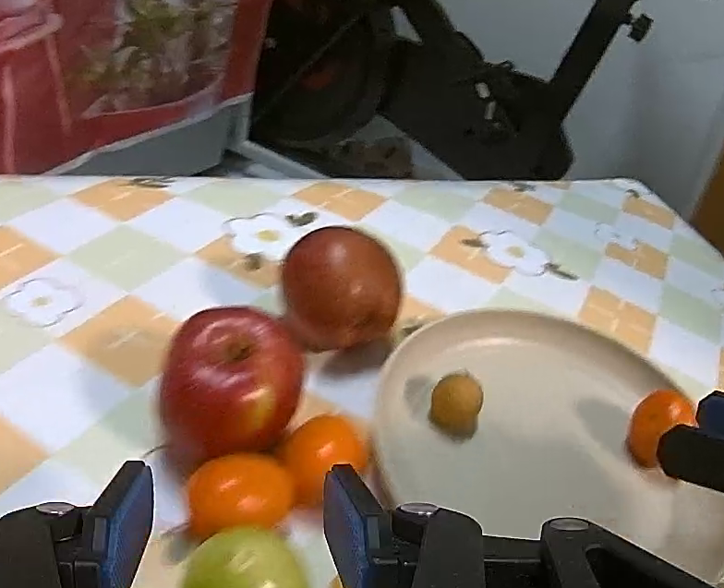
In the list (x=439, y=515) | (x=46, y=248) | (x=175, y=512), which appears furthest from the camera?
(x=46, y=248)

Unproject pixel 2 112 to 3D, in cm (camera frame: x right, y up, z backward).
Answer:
(-48.6, 25.8, -84.1)

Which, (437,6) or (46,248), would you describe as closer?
(46,248)

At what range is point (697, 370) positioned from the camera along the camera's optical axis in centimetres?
42.8

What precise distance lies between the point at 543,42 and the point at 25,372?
1.36 m

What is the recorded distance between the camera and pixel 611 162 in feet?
4.81

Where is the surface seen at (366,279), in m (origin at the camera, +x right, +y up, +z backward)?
(0.002, 0.007, -0.343)

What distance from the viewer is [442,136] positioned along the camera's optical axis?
4.443 ft

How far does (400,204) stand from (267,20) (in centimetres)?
92.1

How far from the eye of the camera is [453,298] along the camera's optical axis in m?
0.43

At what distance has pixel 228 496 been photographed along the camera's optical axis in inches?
9.60

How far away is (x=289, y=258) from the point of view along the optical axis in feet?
1.14

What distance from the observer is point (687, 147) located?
4.477ft

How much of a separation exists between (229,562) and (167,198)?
1.014 ft

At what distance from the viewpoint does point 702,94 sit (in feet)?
4.26

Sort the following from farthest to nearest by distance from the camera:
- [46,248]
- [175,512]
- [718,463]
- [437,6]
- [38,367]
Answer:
1. [437,6]
2. [46,248]
3. [38,367]
4. [175,512]
5. [718,463]

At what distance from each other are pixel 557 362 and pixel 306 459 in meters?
0.18

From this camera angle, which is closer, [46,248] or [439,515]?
[439,515]

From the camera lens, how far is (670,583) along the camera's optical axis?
77 millimetres

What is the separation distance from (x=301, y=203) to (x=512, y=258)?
15.6 centimetres

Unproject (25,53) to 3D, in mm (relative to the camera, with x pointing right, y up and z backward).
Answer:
(-450, 340, -833)

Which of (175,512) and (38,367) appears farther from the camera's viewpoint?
(38,367)

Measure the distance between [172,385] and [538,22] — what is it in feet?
4.49
